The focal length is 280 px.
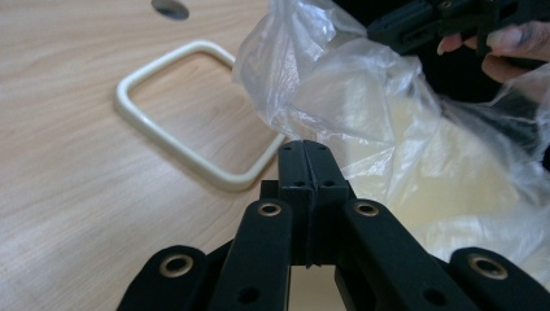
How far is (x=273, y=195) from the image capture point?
0.301 ft

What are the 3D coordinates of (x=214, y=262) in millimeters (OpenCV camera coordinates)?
(-14, 24, 63)

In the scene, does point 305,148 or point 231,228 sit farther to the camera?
point 231,228

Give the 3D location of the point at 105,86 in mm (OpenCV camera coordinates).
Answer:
(-164, -68, 272)

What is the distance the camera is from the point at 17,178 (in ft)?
0.653

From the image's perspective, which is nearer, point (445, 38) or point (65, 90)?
point (445, 38)

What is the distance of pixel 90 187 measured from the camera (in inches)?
8.52

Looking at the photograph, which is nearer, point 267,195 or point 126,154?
point 267,195

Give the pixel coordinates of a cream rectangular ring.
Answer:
(173,141)

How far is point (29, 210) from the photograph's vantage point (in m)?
0.192

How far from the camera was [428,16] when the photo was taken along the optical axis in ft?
0.587

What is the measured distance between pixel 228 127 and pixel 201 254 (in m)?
0.259

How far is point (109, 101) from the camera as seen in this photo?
264mm

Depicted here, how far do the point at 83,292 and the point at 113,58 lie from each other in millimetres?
226

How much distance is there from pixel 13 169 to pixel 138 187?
0.083 meters

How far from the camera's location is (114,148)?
0.242 meters

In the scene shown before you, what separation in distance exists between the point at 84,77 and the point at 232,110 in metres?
0.148

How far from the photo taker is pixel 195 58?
0.348m
